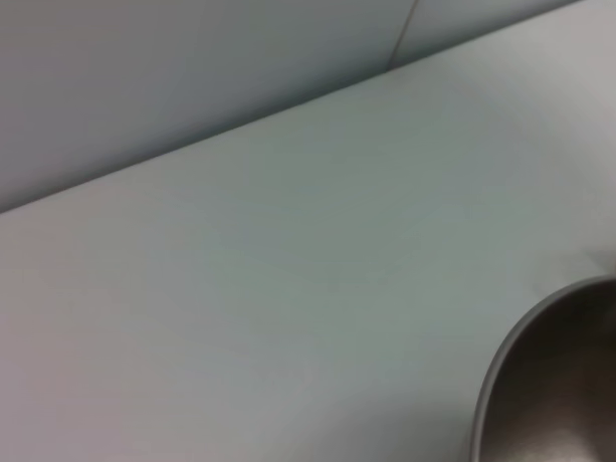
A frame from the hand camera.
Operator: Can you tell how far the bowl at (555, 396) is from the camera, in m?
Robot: I'd estimate 0.265 metres.
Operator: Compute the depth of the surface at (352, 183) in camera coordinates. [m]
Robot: Looks like 0.374 metres.
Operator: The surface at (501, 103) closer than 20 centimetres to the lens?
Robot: no
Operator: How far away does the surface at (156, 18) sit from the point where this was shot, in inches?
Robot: Maybe 11.8 inches.
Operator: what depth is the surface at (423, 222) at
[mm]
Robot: 366 millimetres, roughly.
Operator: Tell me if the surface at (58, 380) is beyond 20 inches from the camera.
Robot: no
